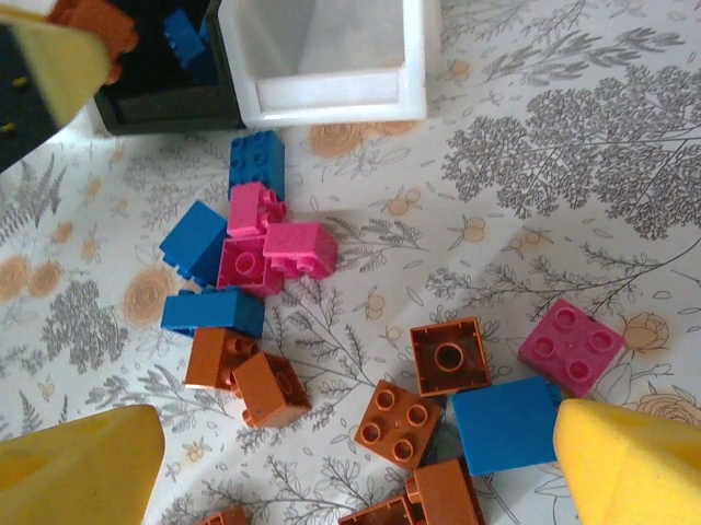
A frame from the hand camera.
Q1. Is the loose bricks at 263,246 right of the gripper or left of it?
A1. left

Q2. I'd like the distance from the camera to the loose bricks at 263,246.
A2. approx. 25.5 centimeters

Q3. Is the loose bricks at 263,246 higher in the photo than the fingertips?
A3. yes

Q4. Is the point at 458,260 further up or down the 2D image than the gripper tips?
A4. up

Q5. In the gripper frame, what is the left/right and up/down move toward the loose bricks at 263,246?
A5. 5.4 centimeters to the left, 2.8 centimeters down

